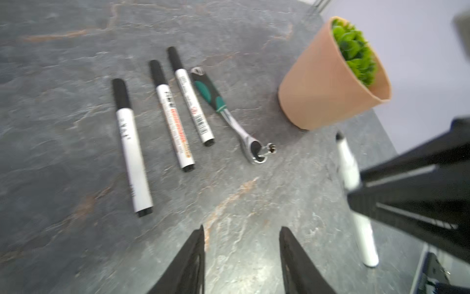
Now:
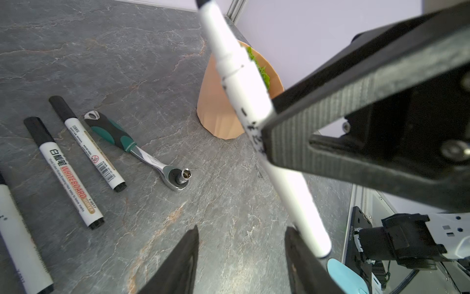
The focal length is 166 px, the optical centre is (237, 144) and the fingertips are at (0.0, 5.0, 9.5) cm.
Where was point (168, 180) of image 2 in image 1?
[249, 150]
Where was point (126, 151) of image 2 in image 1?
[217, 112]
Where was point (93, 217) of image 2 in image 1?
[187, 161]
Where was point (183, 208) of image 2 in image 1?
[256, 183]
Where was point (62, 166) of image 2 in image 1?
[171, 108]
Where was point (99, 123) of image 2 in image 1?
[201, 79]
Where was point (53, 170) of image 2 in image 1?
[164, 110]
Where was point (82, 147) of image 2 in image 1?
[185, 97]
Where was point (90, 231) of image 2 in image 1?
[182, 173]
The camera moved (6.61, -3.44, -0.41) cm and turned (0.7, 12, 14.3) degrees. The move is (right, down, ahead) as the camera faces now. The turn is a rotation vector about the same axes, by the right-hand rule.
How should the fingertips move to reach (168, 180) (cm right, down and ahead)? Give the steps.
Same point in image 1: (249, 150)
Lens distortion: small
Without the rotation = (249, 150) rotated by (-0.7, -12, -14.3) degrees = (216, 153)
Shift in x = 216 − 168 = 48 px
Pixels from centre = 216 − 237 = -21 px
Depth = (focal length × move right − pixels from centre × move ahead) ÷ shift = (166 × 6.61 − (-21) × (-0.41)) ÷ 48 = (1097.26 − 8.61) ÷ 48 = 1088.65 ÷ 48 = 22.7 cm
Right of the camera ≈ -9.5 cm
Down from the camera ≈ 4.7 cm
From the fingertips = (right, down, depth) − fingertips = (-9.5, 4.7, 22.7) − (0.0, 5.0, 9.5) = (-9.5, -0.3, 13.2) cm
Would closing now pinch that exact spot? no
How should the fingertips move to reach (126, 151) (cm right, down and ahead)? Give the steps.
Same point in image 1: (217, 112)
Lens distortion: small
Without the rotation = (217, 112) rotated by (-0.7, -12, -14.3) degrees = (173, 123)
Shift in x = 173 − 126 = 47 px
Pixels from centre = 173 − 237 = -64 px
Depth = (focal length × move right − pixels from centre × move ahead) ÷ shift = (166 × 6.61 − (-64) × (-0.41)) ÷ 47 = (1097.26 − 26.24) ÷ 47 = 1071.02 ÷ 47 = 22.8 cm
Right of the camera = (x − centre x) × depth ÷ focal length = (126 − 237) × 22.8 ÷ 166 = -15.2 cm
Down from the camera = (y − centre y) × depth ÷ focal length = (151 − 144) × 22.8 ÷ 166 = 1.0 cm
From the fingertips = (right, down, depth) − fingertips = (-15.2, 1.0, 22.8) − (0.0, 5.0, 9.5) = (-15.2, -4.0, 13.3) cm
Would closing now pinch that exact spot? no
